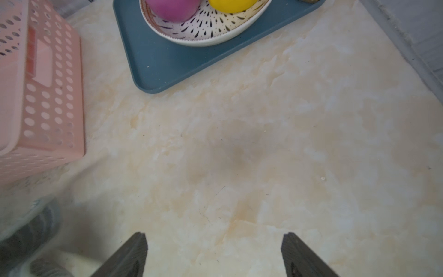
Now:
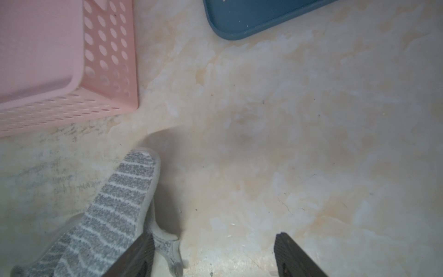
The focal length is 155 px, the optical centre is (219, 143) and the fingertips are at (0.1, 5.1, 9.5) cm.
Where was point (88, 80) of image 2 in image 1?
[26, 140]
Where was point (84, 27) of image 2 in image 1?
[24, 103]
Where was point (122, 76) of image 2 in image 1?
[67, 131]
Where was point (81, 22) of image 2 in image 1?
[21, 100]
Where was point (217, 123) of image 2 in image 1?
[148, 157]
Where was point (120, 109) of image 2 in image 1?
[66, 158]
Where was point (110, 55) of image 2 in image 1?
[53, 118]
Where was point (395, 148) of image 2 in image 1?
[277, 155]
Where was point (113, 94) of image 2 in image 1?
[55, 147]
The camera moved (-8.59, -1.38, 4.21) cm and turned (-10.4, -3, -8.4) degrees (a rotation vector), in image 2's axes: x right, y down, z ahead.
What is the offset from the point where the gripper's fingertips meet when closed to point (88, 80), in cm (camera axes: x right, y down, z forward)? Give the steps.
In image 1: (26, 140)
Lens distortion: small
With the camera's turn undone = (26, 140) rotated by (10.4, 3, 8.4) degrees = (44, 85)
Disparity in x = 44 - 88 = -44 px
Pixels from centre = 44 - 219 = -175 px
Depth = (focal length × move right - pixels from centre × move ahead) / disparity = (155 × (-8.59) - (-175) × 4.21) / (-44) = (-1331.45 - (-736.75)) / (-44) = -594.7 / (-44) = 13.5 cm
Right of the camera ≈ -11.4 cm
Down from the camera ≈ -5.1 cm
Offset = (right, down, depth) - fingertips = (-11.4, -5.1, 13.5) - (0.1, 5.1, 9.5) = (-11.5, -10.2, 4.0) cm
Would the fingertips close on that exact spot? no
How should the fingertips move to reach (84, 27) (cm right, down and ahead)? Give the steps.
In image 1: (24, 103)
Lens distortion: small
With the camera's turn undone = (24, 103) rotated by (10.4, 3, 8.4) degrees = (39, 46)
Disparity in x = 39 - 84 = -45 px
Pixels from centre = 39 - 219 = -180 px
Depth = (focal length × move right - pixels from centre × move ahead) / disparity = (155 × (-8.59) - (-180) × 4.21) / (-45) = (-1331.45 - (-757.8)) / (-45) = -573.65 / (-45) = 12.7 cm
Right of the camera ≈ -11.1 cm
Down from the camera ≈ -8.9 cm
Offset = (right, down, depth) - fingertips = (-11.1, -8.9, 12.7) - (0.1, 5.1, 9.5) = (-11.2, -14.0, 3.2) cm
Would the fingertips close on that exact spot? no
